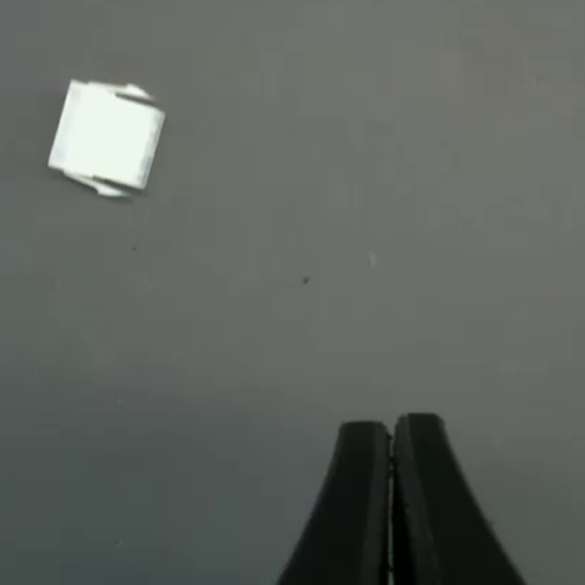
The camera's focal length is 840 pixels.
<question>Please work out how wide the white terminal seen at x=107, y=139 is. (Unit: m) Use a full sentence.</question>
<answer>The white terminal seen at x=107, y=139 measures 0.027 m across.</answer>
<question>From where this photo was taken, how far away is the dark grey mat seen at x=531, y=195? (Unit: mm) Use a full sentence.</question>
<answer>The z-distance from the camera to the dark grey mat seen at x=531, y=195 is 241 mm.</answer>
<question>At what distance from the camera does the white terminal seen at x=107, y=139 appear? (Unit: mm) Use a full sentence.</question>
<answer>Relative to the camera, the white terminal seen at x=107, y=139 sits at a depth of 235 mm.</answer>
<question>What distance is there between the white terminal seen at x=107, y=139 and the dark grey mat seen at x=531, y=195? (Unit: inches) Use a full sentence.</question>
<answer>The white terminal seen at x=107, y=139 and the dark grey mat seen at x=531, y=195 sit about 4.7 in from each other.</answer>
